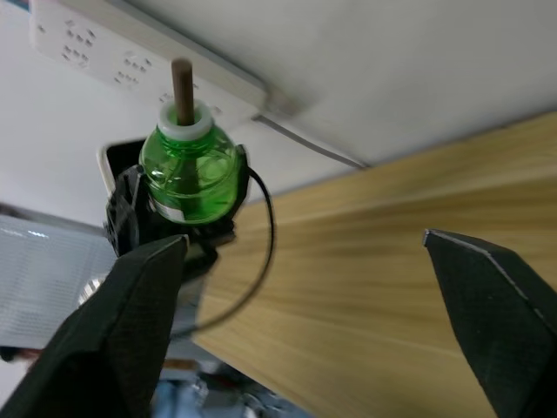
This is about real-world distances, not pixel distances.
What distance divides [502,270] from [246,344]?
510 millimetres

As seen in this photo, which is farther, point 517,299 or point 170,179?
point 170,179

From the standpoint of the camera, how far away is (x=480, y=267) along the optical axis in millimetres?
76

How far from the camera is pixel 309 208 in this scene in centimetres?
49.8

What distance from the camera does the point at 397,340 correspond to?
0.309 m

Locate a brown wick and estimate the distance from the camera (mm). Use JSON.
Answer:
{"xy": [181, 90], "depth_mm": 123}

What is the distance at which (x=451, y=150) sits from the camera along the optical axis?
1.073 feet

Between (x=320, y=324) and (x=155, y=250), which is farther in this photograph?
(x=320, y=324)

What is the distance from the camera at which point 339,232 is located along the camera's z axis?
42.6 cm

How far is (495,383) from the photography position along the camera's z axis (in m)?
0.072

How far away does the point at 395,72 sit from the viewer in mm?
305

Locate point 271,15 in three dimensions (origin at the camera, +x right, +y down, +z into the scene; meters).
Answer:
(-0.006, -0.154, 0.273)

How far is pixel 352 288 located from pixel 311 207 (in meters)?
0.150

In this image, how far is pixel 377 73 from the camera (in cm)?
31.0

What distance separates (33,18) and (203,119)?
20.2 cm

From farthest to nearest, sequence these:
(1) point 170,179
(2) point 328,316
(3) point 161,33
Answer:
1. (2) point 328,316
2. (3) point 161,33
3. (1) point 170,179

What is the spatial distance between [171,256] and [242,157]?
0.092m

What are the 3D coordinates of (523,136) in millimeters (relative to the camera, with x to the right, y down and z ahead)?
(201, -57, 275)
